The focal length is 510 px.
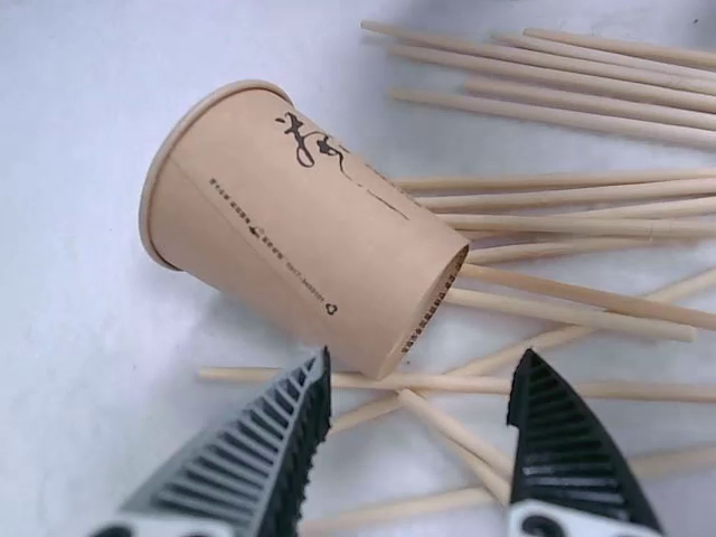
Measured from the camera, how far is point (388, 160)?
19.8 cm

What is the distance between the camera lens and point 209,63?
237 millimetres

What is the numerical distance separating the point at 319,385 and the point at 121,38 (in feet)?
0.740

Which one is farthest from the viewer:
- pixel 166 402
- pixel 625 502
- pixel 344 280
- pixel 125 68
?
pixel 125 68

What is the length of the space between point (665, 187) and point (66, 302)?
22.7 cm

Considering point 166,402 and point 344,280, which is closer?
point 344,280

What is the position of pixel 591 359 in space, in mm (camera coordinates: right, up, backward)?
(76, -30, -159)

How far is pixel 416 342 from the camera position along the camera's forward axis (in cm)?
17.1

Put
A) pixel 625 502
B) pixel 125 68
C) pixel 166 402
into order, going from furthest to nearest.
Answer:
1. pixel 125 68
2. pixel 166 402
3. pixel 625 502

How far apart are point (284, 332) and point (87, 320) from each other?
0.083 meters

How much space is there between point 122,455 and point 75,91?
6.92 inches

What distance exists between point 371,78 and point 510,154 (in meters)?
0.067

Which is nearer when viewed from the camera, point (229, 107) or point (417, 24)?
point (229, 107)

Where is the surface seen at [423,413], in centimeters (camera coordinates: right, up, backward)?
(2.3, -4.6, -15.6)

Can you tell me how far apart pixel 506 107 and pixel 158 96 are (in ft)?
0.510

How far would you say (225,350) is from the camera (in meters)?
0.186

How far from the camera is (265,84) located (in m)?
0.141

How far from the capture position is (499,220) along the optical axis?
6.90 inches

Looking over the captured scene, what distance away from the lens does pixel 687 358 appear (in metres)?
0.153

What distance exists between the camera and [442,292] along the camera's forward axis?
15.8 centimetres

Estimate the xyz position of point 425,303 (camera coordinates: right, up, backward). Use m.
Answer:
(0.020, -0.011, -0.131)

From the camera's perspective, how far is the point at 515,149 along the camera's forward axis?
0.613 ft

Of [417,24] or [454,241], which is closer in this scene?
[454,241]
